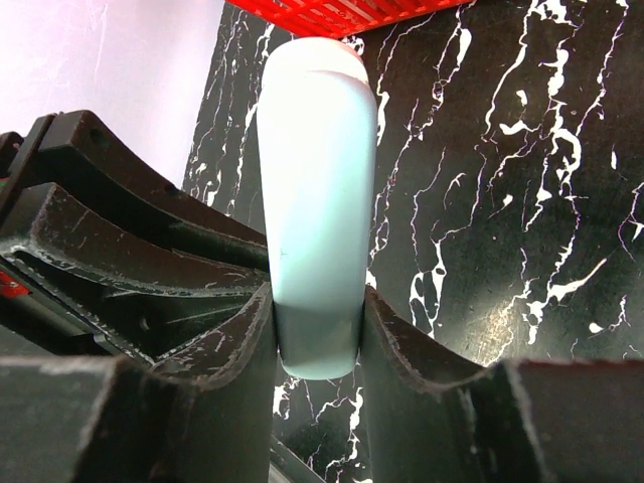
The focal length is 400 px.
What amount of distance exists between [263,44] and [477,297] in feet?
1.175

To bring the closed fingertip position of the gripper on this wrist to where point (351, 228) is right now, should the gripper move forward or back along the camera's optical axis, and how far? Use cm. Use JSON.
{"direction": "back", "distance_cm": 4.2}

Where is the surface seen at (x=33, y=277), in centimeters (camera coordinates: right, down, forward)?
(-7.9, 0.8, 10.5)

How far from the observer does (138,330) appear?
14.4 centimetres

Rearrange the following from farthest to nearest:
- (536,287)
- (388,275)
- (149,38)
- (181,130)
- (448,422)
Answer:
(181,130) → (149,38) → (388,275) → (536,287) → (448,422)

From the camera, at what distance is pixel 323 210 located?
0.338ft

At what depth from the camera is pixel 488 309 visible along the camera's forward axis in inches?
10.14

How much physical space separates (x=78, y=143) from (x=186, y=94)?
454 mm

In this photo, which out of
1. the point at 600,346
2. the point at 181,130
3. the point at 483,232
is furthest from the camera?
the point at 181,130

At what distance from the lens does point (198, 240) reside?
0.154m

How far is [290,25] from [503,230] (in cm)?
24.4

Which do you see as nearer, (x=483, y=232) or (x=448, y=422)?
(x=448, y=422)

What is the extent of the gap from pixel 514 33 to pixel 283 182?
0.248 meters

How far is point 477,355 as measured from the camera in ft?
0.850

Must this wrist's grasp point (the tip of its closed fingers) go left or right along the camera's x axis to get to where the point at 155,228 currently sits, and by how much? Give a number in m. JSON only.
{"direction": "left", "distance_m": 0.062}

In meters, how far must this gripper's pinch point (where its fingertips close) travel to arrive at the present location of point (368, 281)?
0.175

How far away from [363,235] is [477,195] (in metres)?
0.186

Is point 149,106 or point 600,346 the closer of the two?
point 600,346

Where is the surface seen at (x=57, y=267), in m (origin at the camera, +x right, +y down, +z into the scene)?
(-0.072, 0.006, 0.105)

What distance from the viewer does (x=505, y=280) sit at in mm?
252

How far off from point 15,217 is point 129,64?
45.5 cm

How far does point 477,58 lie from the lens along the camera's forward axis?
0.913 ft

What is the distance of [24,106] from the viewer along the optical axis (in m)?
0.415

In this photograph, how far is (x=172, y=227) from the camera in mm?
148

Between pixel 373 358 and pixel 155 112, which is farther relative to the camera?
pixel 155 112

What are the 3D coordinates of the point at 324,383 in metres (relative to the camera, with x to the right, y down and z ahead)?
(-0.001, 0.119, 0.339)

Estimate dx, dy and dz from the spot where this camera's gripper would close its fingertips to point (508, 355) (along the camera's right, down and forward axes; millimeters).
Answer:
(117, 50, 97)
